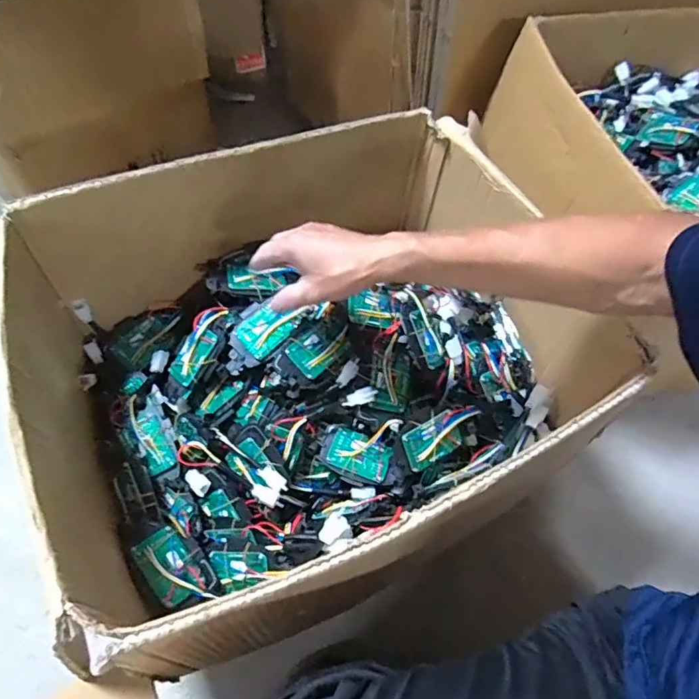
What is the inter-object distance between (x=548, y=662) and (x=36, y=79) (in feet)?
3.380

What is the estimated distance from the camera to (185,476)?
63.7 cm

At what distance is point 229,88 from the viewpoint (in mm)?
1346

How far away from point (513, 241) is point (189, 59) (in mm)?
839

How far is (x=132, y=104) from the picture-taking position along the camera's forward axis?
3.126 feet

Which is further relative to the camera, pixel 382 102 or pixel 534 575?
pixel 382 102

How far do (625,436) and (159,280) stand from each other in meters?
0.806

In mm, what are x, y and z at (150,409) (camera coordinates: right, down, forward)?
(-257, 78, 664)

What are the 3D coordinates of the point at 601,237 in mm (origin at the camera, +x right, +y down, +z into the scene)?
(193, -86, 394)

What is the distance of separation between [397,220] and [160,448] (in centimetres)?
49.0

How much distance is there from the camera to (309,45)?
1.181 meters

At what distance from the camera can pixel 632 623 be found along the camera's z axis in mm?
439

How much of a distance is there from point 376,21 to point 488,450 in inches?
29.79

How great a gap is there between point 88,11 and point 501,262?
31.15 inches

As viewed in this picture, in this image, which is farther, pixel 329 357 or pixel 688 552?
pixel 688 552

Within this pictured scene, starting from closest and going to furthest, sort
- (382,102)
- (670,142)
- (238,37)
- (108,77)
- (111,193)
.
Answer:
(111,193) → (670,142) → (108,77) → (382,102) → (238,37)

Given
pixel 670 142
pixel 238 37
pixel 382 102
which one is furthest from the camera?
pixel 238 37

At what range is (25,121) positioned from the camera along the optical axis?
0.844 m

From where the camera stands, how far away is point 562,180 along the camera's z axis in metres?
0.679

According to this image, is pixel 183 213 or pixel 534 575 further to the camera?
pixel 534 575

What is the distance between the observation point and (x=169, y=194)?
670 mm

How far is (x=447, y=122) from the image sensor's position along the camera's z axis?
67.2 centimetres

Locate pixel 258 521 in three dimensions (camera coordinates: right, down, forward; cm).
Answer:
(-11.1, 21.0, 62.1)
